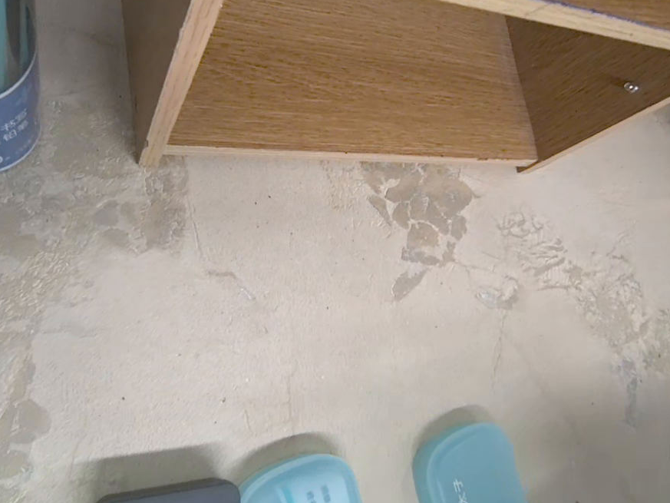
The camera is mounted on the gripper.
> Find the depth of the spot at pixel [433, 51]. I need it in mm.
402 mm from the camera.
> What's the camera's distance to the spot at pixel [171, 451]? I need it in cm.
26.8 cm, roughly.
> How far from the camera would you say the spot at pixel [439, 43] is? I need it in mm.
Maybe 407 mm.
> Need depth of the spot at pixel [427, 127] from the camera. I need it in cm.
I'd estimate 38.0 cm.
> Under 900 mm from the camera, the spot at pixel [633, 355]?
Yes.
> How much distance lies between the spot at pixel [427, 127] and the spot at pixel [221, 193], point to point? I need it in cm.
~15.9 cm
